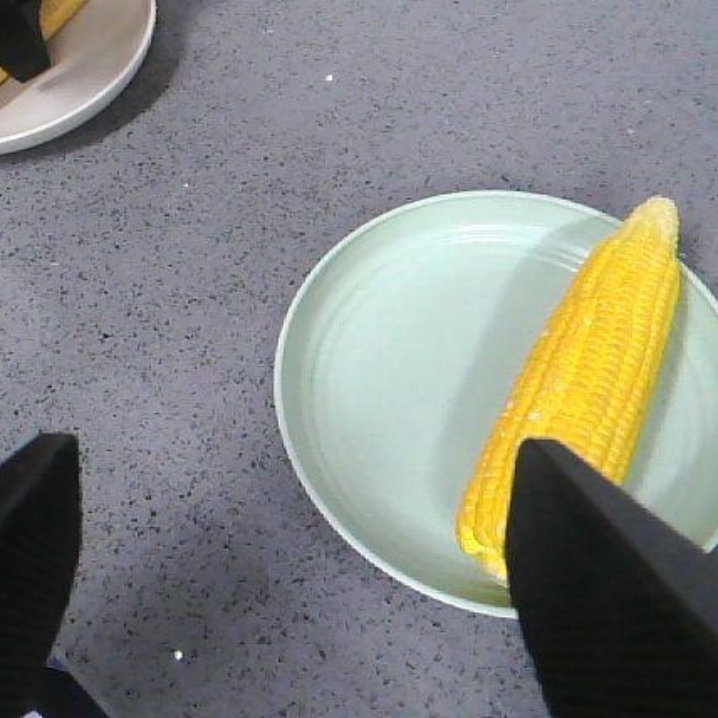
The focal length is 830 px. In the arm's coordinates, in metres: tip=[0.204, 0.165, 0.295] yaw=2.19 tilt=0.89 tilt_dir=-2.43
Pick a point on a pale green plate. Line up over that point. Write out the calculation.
Pale green plate: pixel (403, 349)
Going straight down, the gripper lands at: (349, 661)
Gap right in the image: about 0.027 m
Gap up in the image: about 0.129 m
Image right, in the arm's axes = (cos(yaw), sin(yaw)) = (cos(2.19), sin(2.19)) = (-0.580, 0.814)
Image up, in the arm's axes = (-sin(yaw), cos(yaw)) = (-0.814, -0.580)
Move = gap right * image right + gap up * image up = 0.027 * (-0.580, 0.814) + 0.129 * (-0.814, -0.580) = (-0.121, -0.053) m
Goal = tip + move = (0.204, 0.165) + (-0.121, -0.053) = (0.083, 0.112) m
Length of the move = sqrt((-0.121)^2 + (-0.053)^2) = 0.132 m
Lined up already (within 0.02 m)? 0.132 >= 0.02, so no
